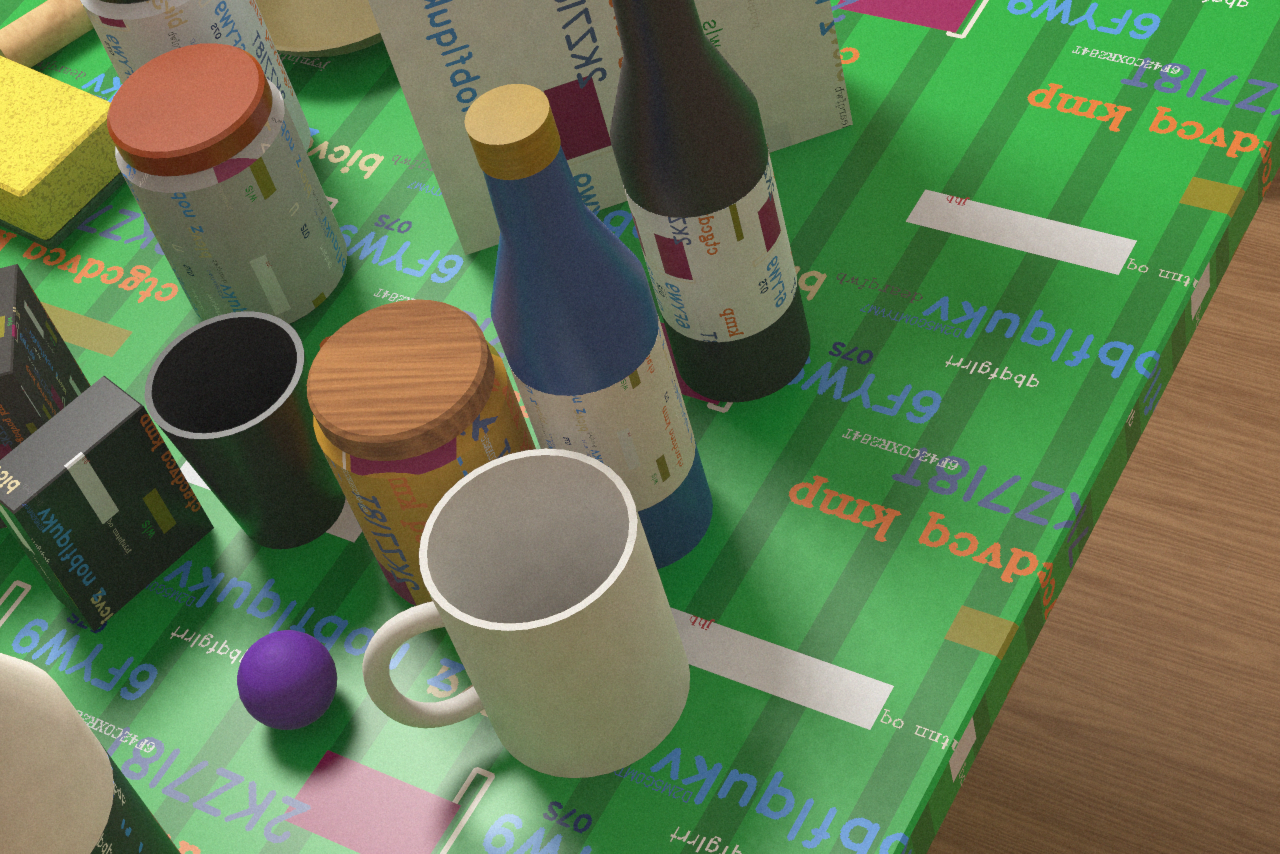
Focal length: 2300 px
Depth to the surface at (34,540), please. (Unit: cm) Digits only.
93.5
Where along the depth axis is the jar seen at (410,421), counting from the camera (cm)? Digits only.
86.4
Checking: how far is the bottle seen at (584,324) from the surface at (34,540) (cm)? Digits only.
26.1
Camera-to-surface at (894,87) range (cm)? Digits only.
109.6
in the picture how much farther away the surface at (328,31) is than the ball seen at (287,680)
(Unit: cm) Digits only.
30.3
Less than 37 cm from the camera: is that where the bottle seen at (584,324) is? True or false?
false
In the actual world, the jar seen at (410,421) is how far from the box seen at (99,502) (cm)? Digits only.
16.6
